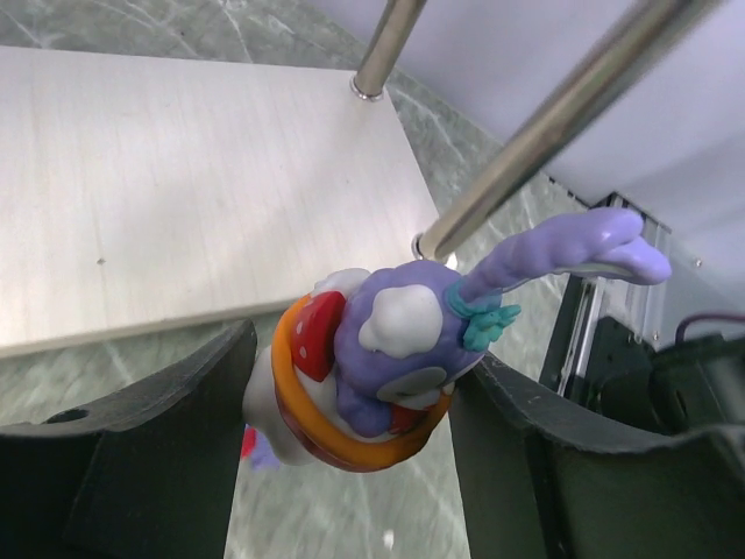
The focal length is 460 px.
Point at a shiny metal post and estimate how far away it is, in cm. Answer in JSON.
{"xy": [653, 26], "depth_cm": 17.4}
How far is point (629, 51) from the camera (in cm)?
18.3
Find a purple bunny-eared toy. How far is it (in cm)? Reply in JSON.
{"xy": [350, 389], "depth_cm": 9.6}
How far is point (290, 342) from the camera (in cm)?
10.0
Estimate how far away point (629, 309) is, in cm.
48.8
